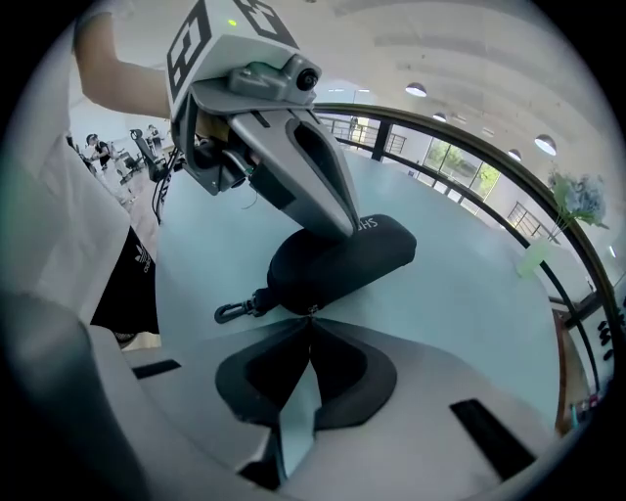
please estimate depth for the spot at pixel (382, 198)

31.5 cm.

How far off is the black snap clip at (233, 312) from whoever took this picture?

11.6 cm.

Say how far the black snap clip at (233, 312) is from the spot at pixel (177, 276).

8.9 cm.

